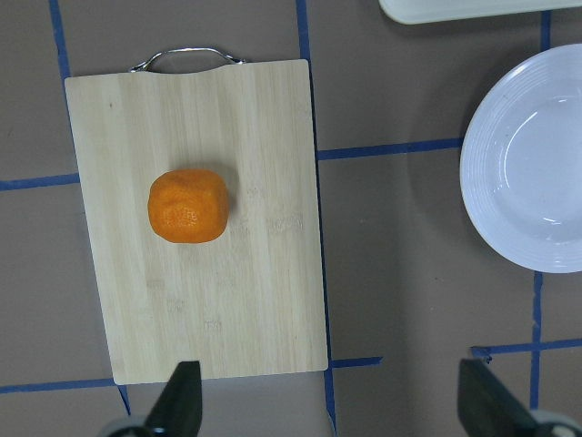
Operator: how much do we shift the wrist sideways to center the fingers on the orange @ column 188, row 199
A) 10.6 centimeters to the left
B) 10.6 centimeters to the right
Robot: A) 10.6 centimeters to the left
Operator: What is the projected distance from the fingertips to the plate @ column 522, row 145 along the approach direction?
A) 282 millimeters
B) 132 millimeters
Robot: A) 282 millimeters
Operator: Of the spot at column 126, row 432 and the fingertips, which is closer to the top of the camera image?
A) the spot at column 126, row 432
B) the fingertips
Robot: B) the fingertips
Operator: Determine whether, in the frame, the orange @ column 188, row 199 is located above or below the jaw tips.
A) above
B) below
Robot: A) above
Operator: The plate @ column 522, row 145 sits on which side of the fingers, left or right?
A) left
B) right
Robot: B) right
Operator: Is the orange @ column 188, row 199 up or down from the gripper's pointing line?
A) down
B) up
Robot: B) up
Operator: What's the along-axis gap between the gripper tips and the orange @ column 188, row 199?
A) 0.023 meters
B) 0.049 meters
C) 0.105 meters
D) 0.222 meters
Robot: D) 0.222 meters
